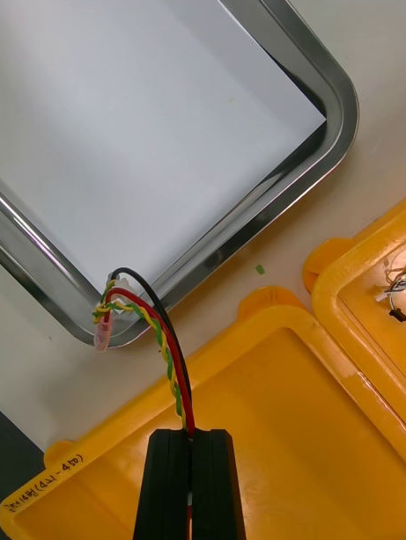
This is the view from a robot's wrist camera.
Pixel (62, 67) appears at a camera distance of 24.4 centimetres.
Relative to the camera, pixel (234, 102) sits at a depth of 24.0 centimetres.
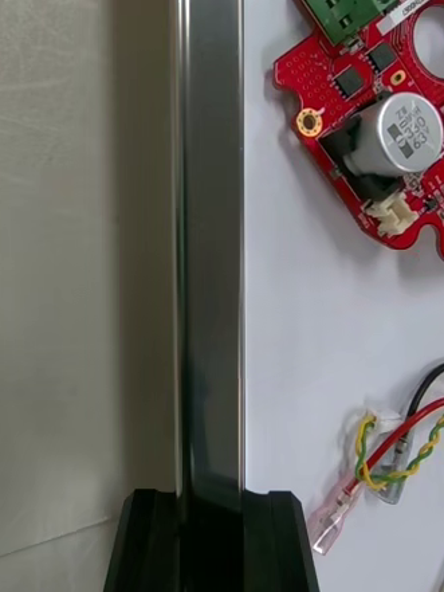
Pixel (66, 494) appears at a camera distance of 11.7 centimetres.
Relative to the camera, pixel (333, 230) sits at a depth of 13.7 centimetres.
